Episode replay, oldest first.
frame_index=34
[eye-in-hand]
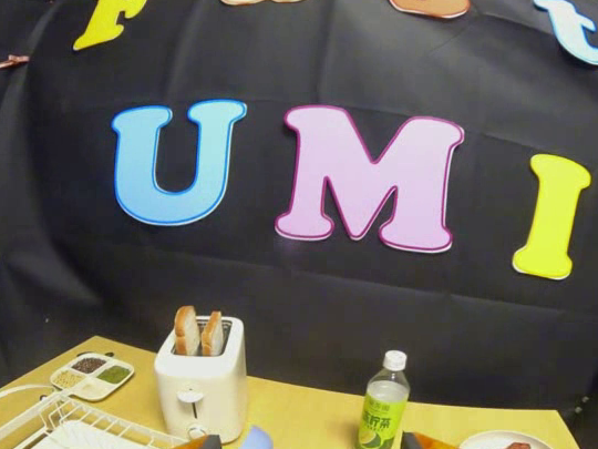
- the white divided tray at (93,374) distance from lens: 59.0 cm
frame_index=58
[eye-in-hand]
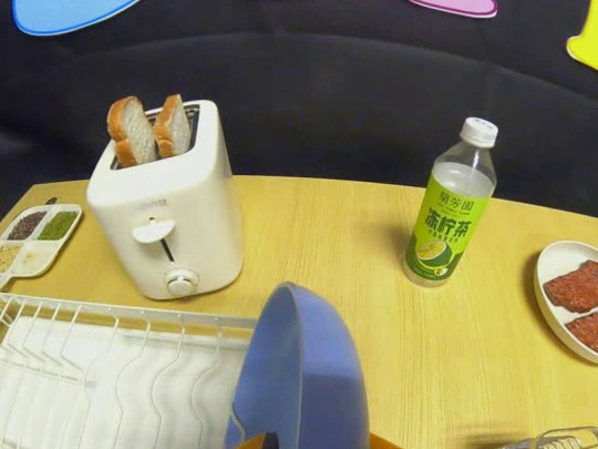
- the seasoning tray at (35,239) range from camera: 45.2 cm
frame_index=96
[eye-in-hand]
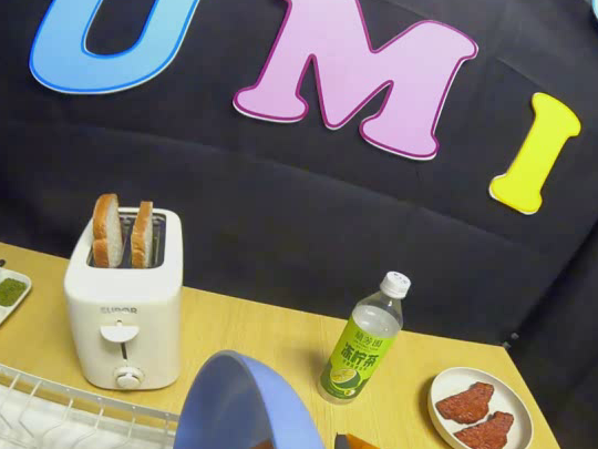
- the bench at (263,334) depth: 52.1 cm
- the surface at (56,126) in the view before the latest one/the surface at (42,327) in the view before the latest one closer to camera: the surface at (42,327) in the view before the latest one
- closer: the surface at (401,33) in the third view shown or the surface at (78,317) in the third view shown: the surface at (78,317) in the third view shown
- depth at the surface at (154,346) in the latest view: 32.6 cm
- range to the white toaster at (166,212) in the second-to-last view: 28.8 cm
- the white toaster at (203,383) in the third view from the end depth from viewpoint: 42.6 cm
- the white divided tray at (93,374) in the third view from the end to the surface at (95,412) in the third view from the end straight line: 23.1 cm
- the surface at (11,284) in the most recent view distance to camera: 43.3 cm
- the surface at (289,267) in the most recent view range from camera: 65.2 cm
